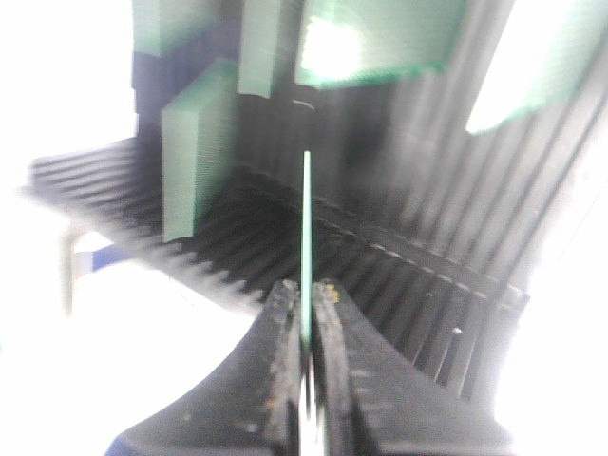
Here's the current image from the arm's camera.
Q1. From the camera, how far is the spot at pixel (239, 371) in cm? Format: JSON
A1. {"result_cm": 8}

Q2. From the camera, how far is the spot at pixel (192, 204) in cm? Format: JSON
A2. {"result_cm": 20}

Q3. From the camera, how far is the spot at pixel (235, 436) in cm? Format: JSON
A3. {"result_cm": 5}

